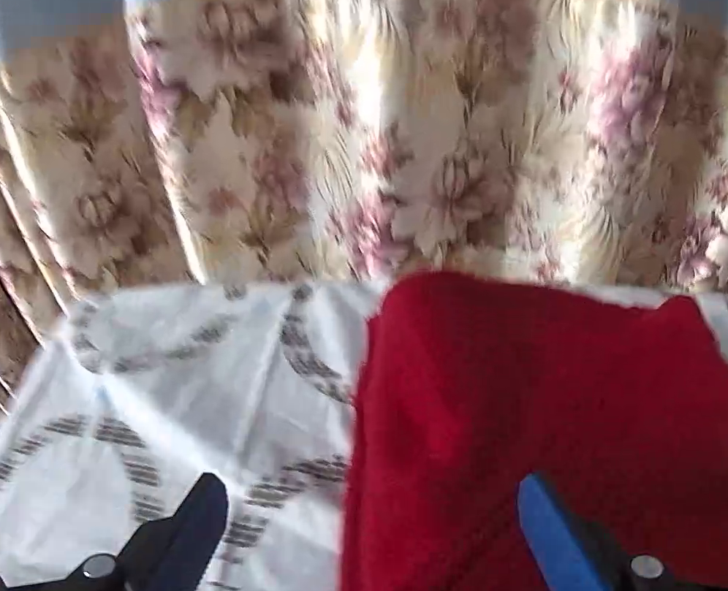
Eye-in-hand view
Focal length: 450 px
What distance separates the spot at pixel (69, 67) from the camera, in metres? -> The spot at pixel (69, 67) sits about 0.406 metres away.
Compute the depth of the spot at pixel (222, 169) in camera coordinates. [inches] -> Looks like 19.7 inches.
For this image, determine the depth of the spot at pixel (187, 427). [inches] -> Roughly 10.2 inches from the viewpoint.
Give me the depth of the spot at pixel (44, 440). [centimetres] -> I'd estimate 25.7 centimetres.
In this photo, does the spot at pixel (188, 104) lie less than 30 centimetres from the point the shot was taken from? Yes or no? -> no
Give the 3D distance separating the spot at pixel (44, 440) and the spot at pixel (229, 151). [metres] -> Roughly 0.368 metres in a straight line.
